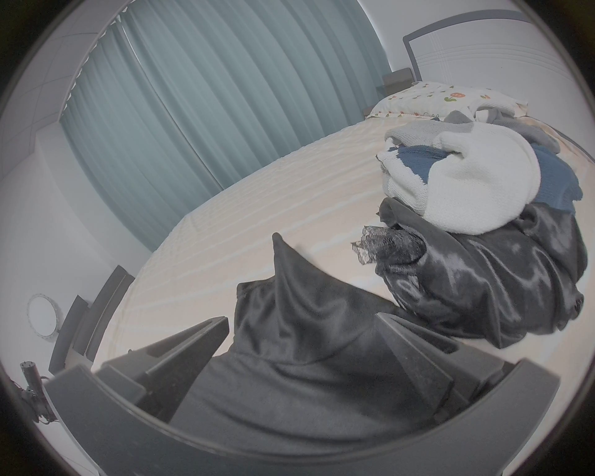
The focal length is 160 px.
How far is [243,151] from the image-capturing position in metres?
1.187

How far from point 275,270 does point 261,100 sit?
1317 mm

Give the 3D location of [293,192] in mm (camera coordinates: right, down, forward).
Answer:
(-12, -121, 419)

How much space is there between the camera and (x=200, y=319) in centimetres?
22.7

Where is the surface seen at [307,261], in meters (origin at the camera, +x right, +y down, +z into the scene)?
(0.013, 0.030, 0.204)

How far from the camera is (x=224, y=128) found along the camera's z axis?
105.5 centimetres

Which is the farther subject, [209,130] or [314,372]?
[209,130]

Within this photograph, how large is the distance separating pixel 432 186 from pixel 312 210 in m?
0.214

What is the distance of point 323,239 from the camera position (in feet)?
0.775

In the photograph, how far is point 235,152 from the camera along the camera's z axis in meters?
1.188

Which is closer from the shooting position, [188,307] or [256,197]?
[188,307]

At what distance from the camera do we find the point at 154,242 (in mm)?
1749

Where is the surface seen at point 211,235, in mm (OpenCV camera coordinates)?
(-277, -6, 483)

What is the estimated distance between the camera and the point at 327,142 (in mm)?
685

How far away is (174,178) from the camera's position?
126.0 centimetres

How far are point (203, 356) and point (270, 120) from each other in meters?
1.386

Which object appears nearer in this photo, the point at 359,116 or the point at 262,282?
the point at 262,282

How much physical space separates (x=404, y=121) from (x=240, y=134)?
1137 mm

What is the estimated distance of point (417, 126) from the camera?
202mm

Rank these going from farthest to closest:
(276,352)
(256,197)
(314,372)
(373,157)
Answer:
1. (256,197)
2. (373,157)
3. (276,352)
4. (314,372)

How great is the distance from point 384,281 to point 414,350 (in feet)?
0.339

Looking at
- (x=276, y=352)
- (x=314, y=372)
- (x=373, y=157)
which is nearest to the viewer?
(x=314, y=372)
